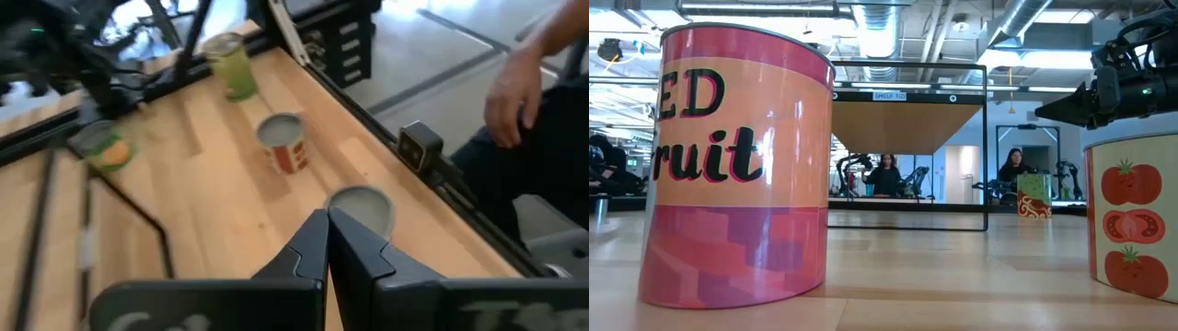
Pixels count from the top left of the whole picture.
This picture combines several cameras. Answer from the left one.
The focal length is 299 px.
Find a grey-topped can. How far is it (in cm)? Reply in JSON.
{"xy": [362, 204], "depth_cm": 33.6}
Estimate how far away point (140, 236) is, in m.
0.371
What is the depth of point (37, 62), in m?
0.372
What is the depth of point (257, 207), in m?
0.367
